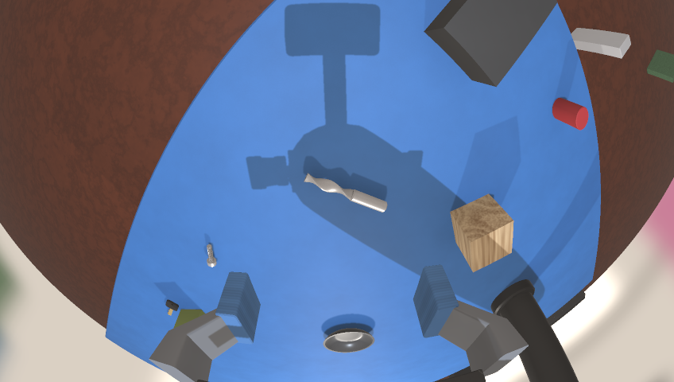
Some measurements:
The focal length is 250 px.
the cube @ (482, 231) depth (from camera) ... 0.202m
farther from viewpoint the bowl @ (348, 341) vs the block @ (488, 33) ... The bowl
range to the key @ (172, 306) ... 0.316m
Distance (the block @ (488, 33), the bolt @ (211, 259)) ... 0.333m
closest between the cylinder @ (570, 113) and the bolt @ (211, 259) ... The cylinder
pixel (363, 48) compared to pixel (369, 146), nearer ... Pixel (363, 48)
